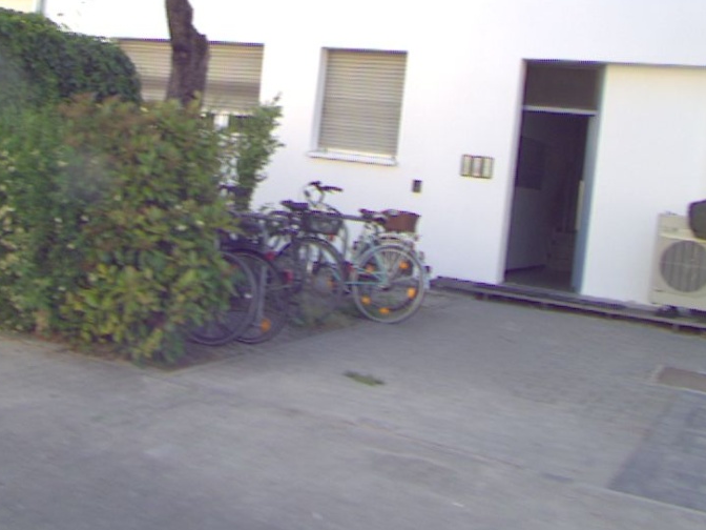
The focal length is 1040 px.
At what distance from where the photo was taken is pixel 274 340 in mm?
7895

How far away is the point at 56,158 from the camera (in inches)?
263

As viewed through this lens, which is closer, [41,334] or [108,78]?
[41,334]

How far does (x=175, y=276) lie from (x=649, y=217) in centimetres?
752

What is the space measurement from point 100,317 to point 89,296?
155mm

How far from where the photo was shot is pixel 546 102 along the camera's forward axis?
509 inches

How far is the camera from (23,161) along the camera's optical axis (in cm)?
667

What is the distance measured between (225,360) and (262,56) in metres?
7.87

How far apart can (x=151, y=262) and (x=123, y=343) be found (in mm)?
569

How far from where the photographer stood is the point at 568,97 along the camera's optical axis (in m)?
12.9

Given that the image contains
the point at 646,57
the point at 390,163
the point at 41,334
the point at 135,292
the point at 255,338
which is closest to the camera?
the point at 135,292

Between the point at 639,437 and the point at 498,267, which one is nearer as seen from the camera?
the point at 639,437

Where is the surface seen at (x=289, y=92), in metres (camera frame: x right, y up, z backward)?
(-0.88, 2.25, -13.88)

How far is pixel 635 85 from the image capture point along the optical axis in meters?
12.5

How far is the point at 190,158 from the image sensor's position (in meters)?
6.63

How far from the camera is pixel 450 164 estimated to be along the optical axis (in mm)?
13129

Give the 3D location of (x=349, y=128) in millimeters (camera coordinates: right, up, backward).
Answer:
(-79, 1744, -13865)

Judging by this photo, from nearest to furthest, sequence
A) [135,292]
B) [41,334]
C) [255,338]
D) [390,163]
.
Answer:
[135,292]
[41,334]
[255,338]
[390,163]

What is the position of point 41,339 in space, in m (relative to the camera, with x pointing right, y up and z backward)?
(-2.11, -0.48, -6.83)

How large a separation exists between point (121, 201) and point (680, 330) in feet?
24.0

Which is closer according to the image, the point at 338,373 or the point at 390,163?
the point at 338,373

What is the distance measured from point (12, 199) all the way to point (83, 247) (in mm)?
606

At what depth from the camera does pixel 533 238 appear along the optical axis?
1607cm
